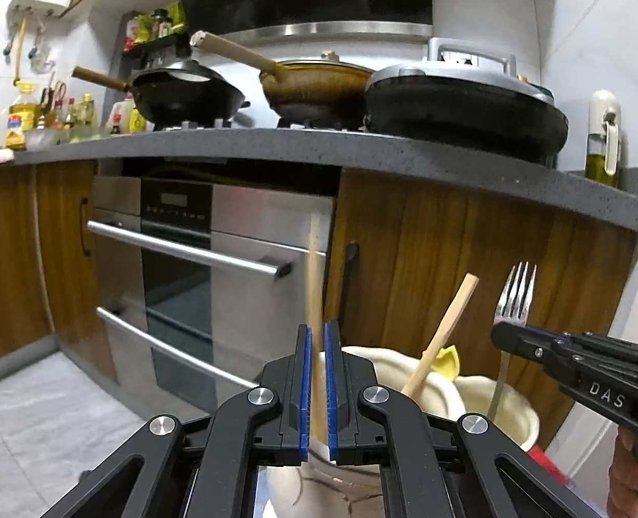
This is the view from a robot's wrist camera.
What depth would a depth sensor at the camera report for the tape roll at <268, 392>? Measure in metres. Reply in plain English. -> This image doesn't seem to have a tape roll in it.
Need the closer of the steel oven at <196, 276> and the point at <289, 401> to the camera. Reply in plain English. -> For the steel oven at <196, 276> versus the point at <289, 401>, closer to the camera is the point at <289, 401>.
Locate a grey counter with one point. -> <268, 147>
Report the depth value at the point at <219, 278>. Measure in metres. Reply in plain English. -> From where the picture was taken, the point at <219, 278> is about 0.517 m away.
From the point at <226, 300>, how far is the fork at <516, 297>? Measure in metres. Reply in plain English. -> The 3D distance between the point at <226, 300> and the fork at <516, 297> comes to 0.450 m.
